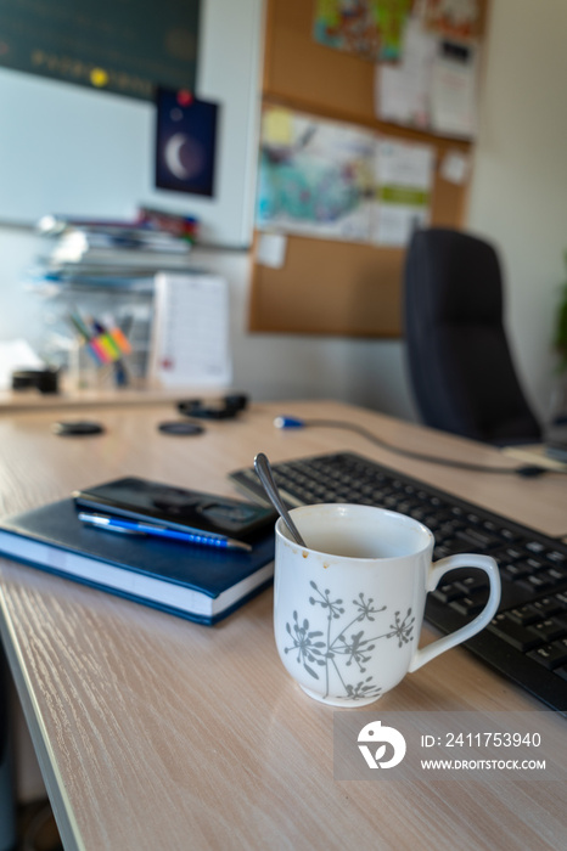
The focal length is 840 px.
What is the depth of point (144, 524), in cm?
62.7
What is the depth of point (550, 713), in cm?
49.9
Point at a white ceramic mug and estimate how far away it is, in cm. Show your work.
Location: (359, 601)
Endpoints: (293, 676), (422, 525)
Span in pixels = √((422 - 293)² + (676 - 525)²) = 199 px
True span ≈ 11.2 cm
Depth = focal length × true span / span in pixels = 840 × 11.2 / 199 = 47.3 cm
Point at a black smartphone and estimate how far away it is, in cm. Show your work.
Location: (178, 508)
Endpoints: (76, 491), (273, 523)
Span in pixels = √((273 - 76)² + (523 - 491)²) = 200 px
True span ≈ 15.6 cm
Depth = focal length × true span / span in pixels = 840 × 15.6 / 200 = 65.5 cm
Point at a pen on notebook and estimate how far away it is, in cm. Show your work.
Location: (161, 531)
Endpoints: (79, 517), (251, 547)
Span in pixels = √((251 - 79)² + (547 - 517)²) = 175 px
True span ≈ 13.1 cm
Depth = focal length × true span / span in pixels = 840 × 13.1 / 175 = 62.9 cm
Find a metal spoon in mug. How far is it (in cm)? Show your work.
Location: (275, 495)
Endpoints: (257, 455), (301, 546)
Span in pixels = √((301 - 257)² + (546 - 455)²) = 101 px
True span ≈ 6.0 cm
Depth = focal length × true span / span in pixels = 840 × 6.0 / 101 = 49.9 cm
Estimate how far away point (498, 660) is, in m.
0.521
